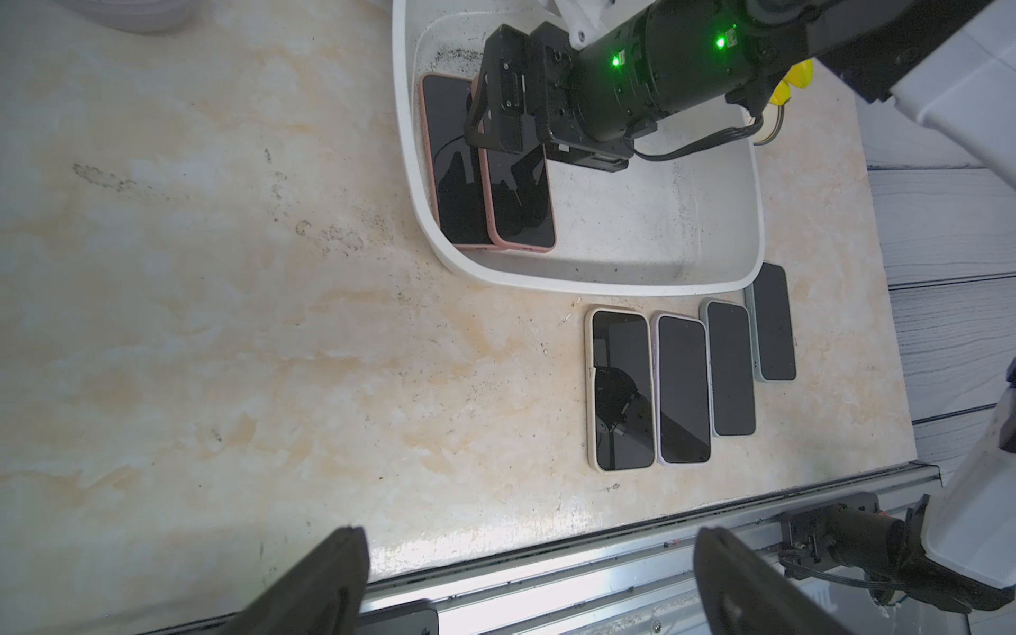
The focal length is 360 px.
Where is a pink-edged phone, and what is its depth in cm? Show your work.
Pixel: (456, 183)
Edge pixels: (436, 73), (472, 249)
Size in the image = sqrt((472 - 436)**2 + (249 - 73)**2) = 180 px
True size ~ 14.6 cm
Depth = focal length * true size / size in the image = 360 * 14.6 / 180 = 29.2 cm
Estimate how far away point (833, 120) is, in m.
0.60
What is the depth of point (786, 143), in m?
0.53
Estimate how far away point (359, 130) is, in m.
0.29
